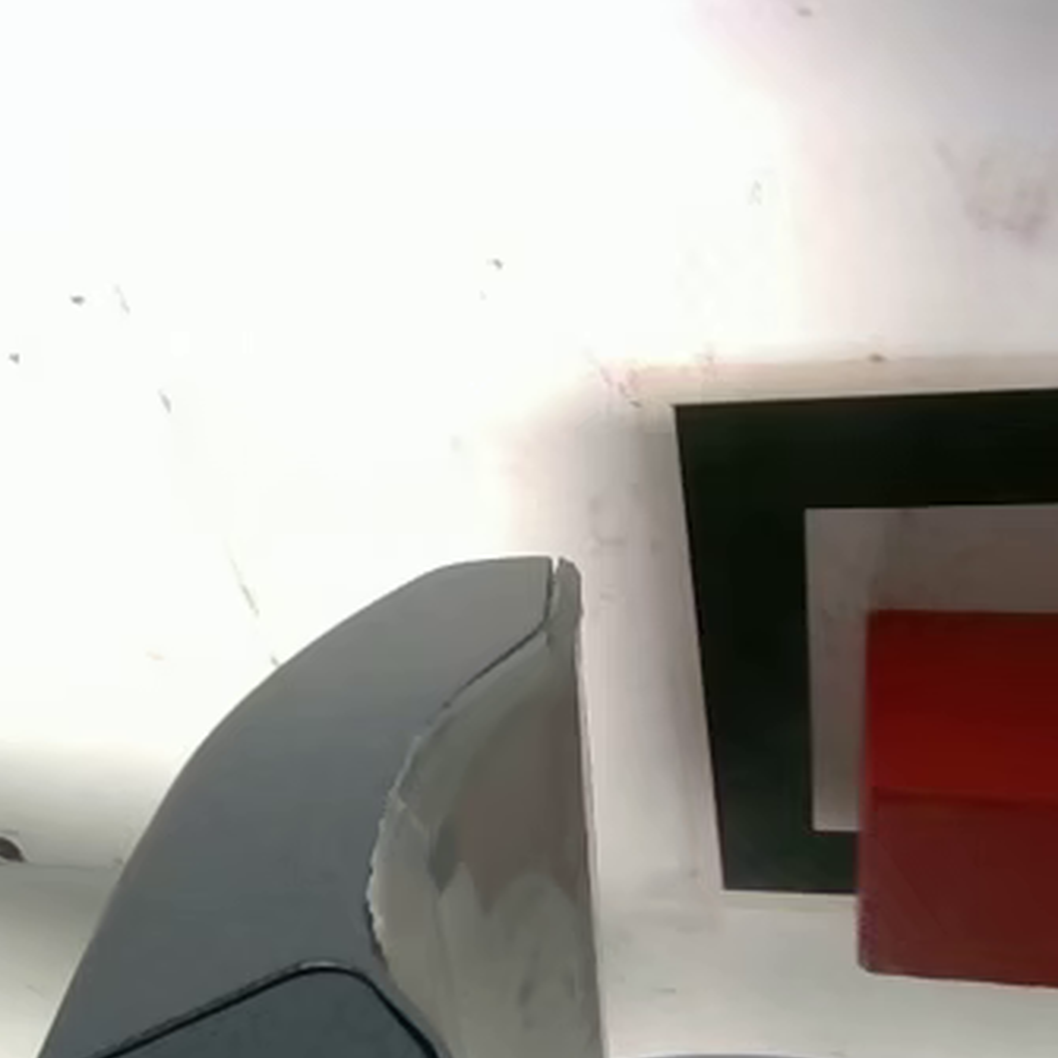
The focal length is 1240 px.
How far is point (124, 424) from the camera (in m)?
0.196
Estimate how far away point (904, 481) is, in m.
0.178
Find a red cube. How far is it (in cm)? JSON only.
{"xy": [1021, 778], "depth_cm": 16.5}
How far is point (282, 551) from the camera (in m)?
0.207
